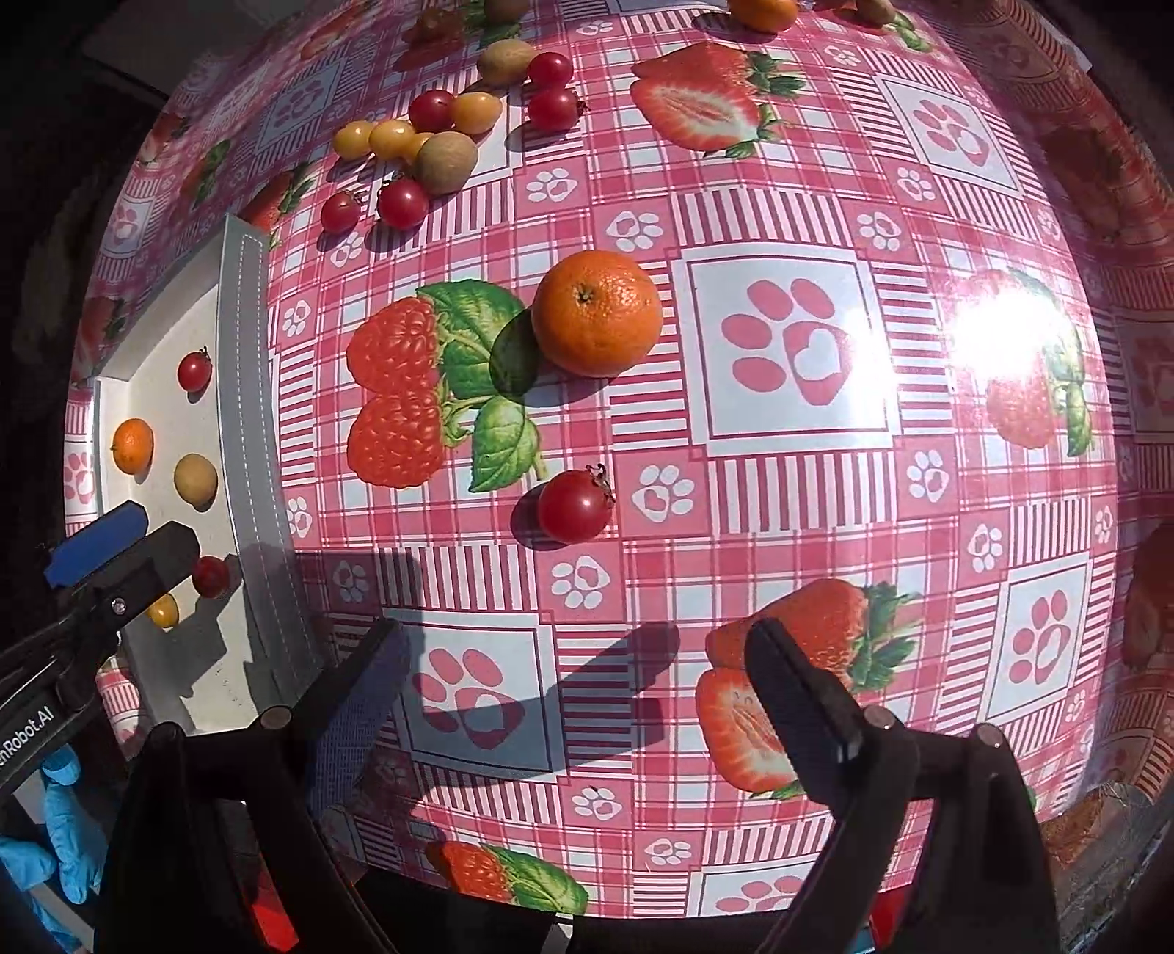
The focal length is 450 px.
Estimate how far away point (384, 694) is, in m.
0.09
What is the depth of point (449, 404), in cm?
15.7
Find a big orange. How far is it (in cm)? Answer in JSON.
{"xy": [596, 306], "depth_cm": 11.4}
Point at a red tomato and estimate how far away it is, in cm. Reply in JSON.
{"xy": [401, 203], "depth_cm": 14.2}
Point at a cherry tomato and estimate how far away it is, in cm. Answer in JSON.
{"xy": [577, 501], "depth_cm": 13.2}
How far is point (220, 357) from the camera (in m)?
0.14
